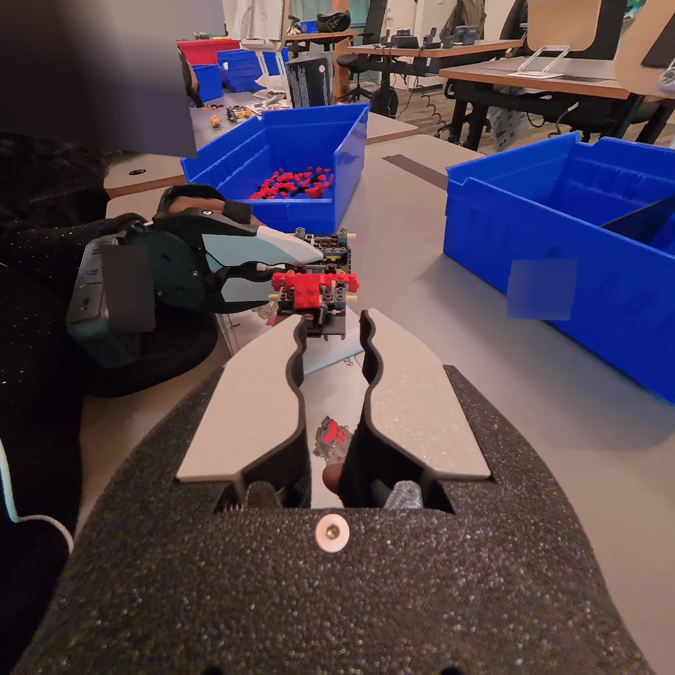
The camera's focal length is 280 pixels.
distance from the grey counter at (474, 365) to the lego model at (315, 281) is roughly one hundred sixty-eight millimetres
In the comparison between the blue bin at (303, 211) and the instruction booklet at (328, 398), the closer to the camera is the instruction booklet.
As the crow flies, the instruction booklet at (328, 398) to the blue bin at (303, 211) is two hundred sixty-two millimetres.
